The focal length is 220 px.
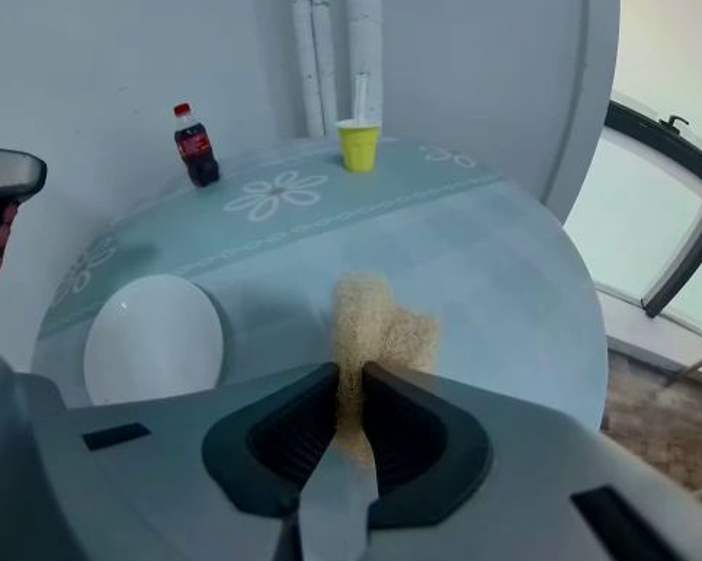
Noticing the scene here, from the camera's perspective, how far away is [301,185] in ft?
1.027

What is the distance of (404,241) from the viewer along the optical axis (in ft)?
0.682

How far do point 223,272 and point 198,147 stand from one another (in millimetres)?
296

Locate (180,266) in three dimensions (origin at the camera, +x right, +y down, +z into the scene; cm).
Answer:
(-18.8, -1.2, 20.7)

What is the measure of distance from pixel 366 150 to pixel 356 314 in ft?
0.941

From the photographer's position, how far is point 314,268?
0.630 feet

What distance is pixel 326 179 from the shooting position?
32.0 centimetres

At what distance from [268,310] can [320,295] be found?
0.042 m

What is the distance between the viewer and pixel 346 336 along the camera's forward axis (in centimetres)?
11.4

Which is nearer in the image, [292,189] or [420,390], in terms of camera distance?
[420,390]

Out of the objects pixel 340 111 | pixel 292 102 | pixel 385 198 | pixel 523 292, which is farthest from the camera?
pixel 292 102

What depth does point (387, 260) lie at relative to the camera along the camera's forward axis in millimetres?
192

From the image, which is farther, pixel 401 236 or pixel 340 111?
pixel 340 111

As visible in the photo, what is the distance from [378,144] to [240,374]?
502mm

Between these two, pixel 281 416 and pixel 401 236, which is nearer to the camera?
pixel 281 416

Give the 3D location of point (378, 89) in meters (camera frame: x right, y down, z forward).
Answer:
(0.071, -0.481, 0.434)

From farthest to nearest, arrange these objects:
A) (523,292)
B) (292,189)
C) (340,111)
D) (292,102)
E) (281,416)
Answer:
(292,102)
(340,111)
(292,189)
(523,292)
(281,416)

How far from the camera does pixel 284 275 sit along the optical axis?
189 millimetres

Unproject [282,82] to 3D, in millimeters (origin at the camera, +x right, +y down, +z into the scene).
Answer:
(-274, -778, 645)

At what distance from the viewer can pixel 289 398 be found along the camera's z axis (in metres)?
0.075

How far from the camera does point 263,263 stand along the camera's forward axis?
0.201 m

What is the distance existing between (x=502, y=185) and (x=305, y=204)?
0.304 m

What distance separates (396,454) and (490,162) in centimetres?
77.7
